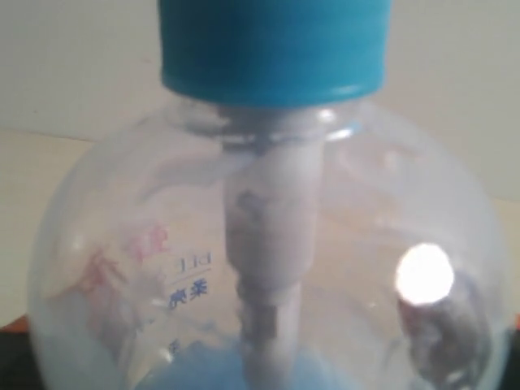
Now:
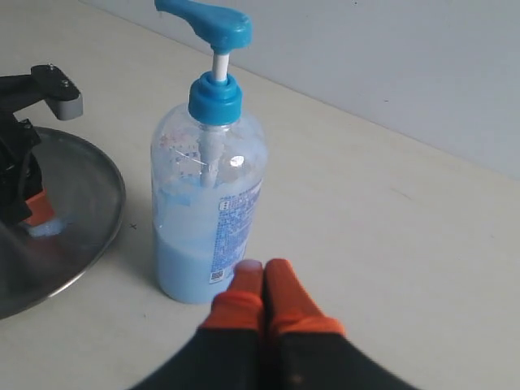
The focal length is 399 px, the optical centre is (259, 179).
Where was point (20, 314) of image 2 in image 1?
out of view
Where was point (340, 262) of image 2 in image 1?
out of view
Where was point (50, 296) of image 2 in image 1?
out of view
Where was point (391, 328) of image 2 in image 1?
out of view
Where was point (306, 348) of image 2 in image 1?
on the gripper
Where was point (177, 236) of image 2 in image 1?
out of view
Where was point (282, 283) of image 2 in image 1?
on the gripper
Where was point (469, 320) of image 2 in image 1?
out of view
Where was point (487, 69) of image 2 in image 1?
out of view
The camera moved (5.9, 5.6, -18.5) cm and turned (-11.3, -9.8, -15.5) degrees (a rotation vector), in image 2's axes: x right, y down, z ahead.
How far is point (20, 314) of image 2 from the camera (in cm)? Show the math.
In image 1: out of view, so can't triangulate
Depth ≈ 34.7 cm
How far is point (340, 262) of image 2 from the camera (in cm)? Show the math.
In image 1: out of view, so can't triangulate
Depth ≈ 43.8 cm
